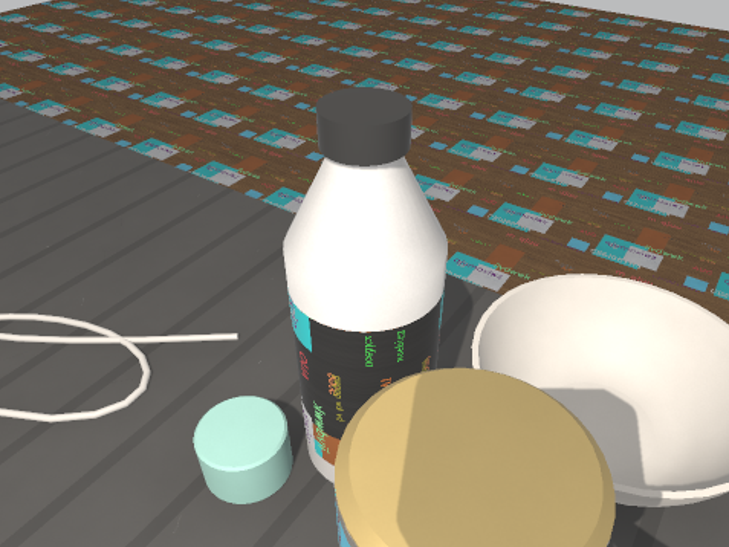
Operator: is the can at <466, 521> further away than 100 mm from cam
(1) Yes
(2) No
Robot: (1) Yes
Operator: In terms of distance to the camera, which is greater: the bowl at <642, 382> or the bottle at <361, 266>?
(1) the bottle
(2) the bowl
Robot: (2) the bowl
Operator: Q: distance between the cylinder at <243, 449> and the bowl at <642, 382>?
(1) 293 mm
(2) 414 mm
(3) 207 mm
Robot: (3) 207 mm
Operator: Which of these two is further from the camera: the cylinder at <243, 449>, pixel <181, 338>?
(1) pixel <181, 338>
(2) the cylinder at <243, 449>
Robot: (1) pixel <181, 338>
